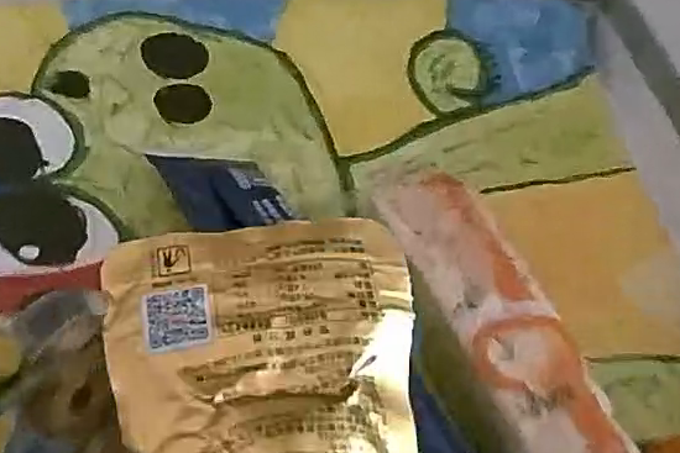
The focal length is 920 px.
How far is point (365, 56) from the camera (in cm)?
34.9
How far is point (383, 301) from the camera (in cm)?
15.3
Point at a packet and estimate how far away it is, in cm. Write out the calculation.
Pixel: (255, 351)
Edges: (117, 408), (407, 398)
Apparent size = √((407 − 117)² + (408 − 398)²) = 290 px
Physical size ≈ 4.6 cm
Distance = focal length × physical size / apparent size = 920 × 4.6 / 290 = 14.6 cm
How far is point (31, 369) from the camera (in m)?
0.239
